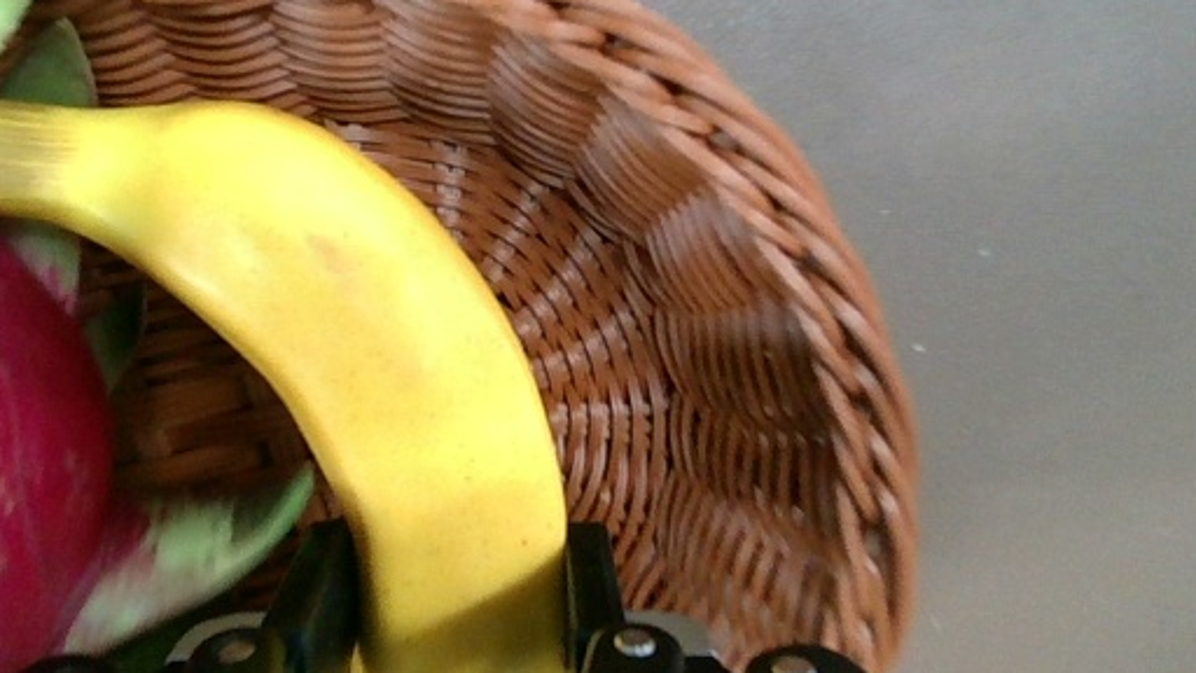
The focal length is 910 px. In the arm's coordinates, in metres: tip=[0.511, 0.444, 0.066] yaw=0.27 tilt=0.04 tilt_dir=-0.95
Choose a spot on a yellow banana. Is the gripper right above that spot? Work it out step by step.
Yellow banana: pixel (374, 354)
Going straight down, the gripper lands at: (457, 568)
Error right in the image ≈ -0.010 m
Error up in the image ≈ 0.046 m
Image right, in the arm's axes = (cos(yaw), sin(yaw)) = (cos(0.27), sin(0.27)) = (0.964, 0.267)
Image up, in the arm's axes = (-sin(yaw), cos(yaw)) = (-0.267, 0.964)
Move = error right × image right + error up × image up = -0.010 × (0.964, 0.267) + 0.046 × (-0.267, 0.964) = (-0.022, 0.042) m
Goal = tip + move = (0.511, 0.444) + (-0.022, 0.042) = (0.489, 0.486) m
Length of the move = √((-0.022)² + 0.042²) = 0.047 m
Lined up (within 0.02 m)? 0.047 ≥ 0.02, so no
